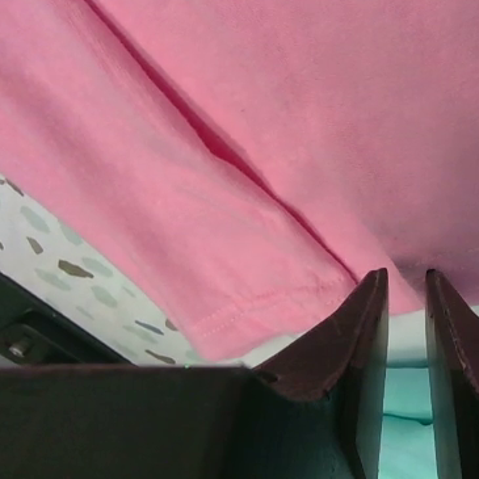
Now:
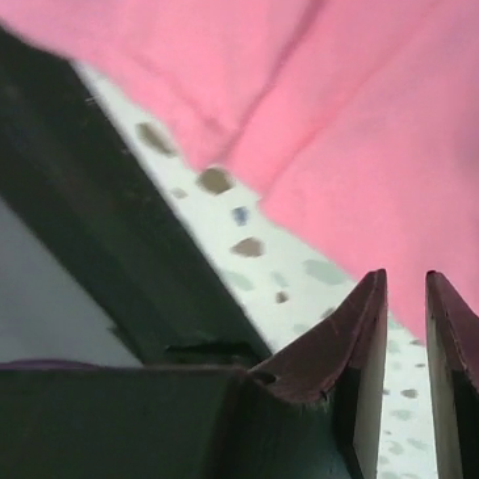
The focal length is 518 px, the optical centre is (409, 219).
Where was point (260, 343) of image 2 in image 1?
[42, 305]
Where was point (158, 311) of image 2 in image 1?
out of view
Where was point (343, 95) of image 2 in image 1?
out of view
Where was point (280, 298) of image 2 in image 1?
out of view
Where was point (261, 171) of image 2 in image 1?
out of view
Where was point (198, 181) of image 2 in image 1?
out of view
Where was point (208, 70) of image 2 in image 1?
out of view
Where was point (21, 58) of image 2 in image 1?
out of view
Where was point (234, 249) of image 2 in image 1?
out of view
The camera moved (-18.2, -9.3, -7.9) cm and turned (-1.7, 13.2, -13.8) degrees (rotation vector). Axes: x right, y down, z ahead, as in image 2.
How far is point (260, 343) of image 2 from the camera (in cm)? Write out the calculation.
In image 1: (42, 305)
Lens distortion: too large to triangulate
Estimated depth ≈ 31.2 cm
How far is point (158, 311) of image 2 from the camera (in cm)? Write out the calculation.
In image 1: out of view, so can't triangulate
Estimated depth ≈ 31.7 cm
